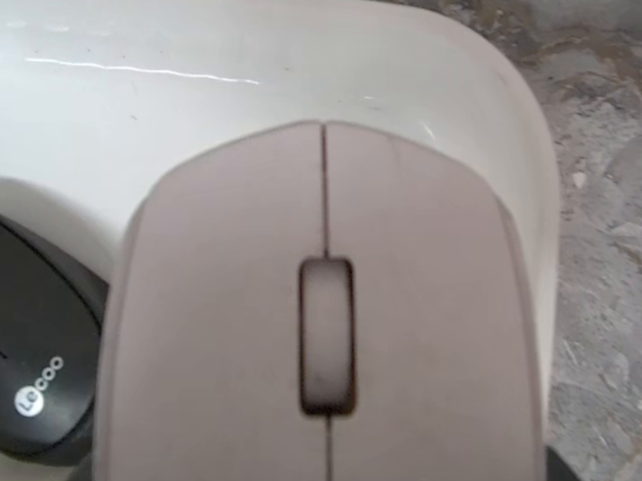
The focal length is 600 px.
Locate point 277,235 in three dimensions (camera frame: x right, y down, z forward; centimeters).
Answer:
(-0.6, -0.1, 8.1)

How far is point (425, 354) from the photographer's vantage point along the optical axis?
0.266ft

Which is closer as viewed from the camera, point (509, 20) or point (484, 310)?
point (484, 310)

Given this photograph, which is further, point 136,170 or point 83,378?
point 136,170

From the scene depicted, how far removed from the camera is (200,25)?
7.82 inches

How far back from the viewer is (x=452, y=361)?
0.082 meters

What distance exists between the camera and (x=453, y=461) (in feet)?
0.265

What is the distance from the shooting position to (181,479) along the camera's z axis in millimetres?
77

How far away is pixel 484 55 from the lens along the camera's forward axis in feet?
0.578

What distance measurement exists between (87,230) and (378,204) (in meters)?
0.186

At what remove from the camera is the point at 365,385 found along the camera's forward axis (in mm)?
80

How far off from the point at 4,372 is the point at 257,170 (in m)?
0.170

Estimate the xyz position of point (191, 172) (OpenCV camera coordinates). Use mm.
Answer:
(-18, -9, 85)

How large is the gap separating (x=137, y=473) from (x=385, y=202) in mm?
43

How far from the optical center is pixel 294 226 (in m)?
0.081

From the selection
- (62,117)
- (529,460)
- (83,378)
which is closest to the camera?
(529,460)

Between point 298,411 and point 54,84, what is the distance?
0.650ft

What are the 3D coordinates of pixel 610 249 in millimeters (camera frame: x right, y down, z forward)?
(116, 2, 245)

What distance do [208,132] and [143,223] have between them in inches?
6.21

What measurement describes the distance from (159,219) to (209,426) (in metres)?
0.025

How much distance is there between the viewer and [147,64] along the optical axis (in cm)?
23.0

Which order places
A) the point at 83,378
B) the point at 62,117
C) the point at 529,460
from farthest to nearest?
1. the point at 62,117
2. the point at 83,378
3. the point at 529,460

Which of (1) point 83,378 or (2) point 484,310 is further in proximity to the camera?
(1) point 83,378
